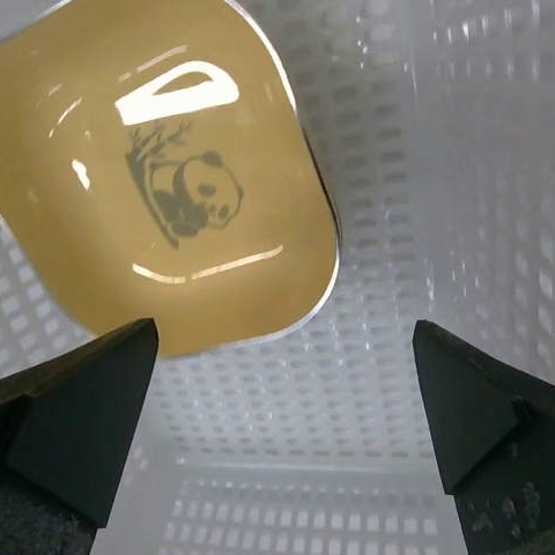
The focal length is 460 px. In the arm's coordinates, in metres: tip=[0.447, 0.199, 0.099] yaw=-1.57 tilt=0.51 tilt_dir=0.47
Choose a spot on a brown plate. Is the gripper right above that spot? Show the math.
Brown plate: pixel (140, 153)
Going straight down, the gripper lands at: (316, 270)
Error right in the picture ≈ -0.084 m
Error up in the picture ≈ 0.045 m
Picture right, in the arm's axes = (cos(yaw), sin(yaw)) = (cos(-1.57), sin(-1.57)) = (0.001, -1.000)
Picture up, in the arm's axes = (-sin(yaw), cos(yaw)) = (1.000, 0.001)
Move = error right · picture right + error up · picture up = -0.084 · (0.001, -1.000) + 0.045 · (1.000, 0.001) = (0.045, 0.084) m
Target = tip + move = (0.447, 0.199) + (0.045, 0.084) = (0.492, 0.283) m
Length of the move = √(0.045² + 0.084²) = 0.095 m
Lined up (within 0.02 m)? 0.095 ≥ 0.02, so no
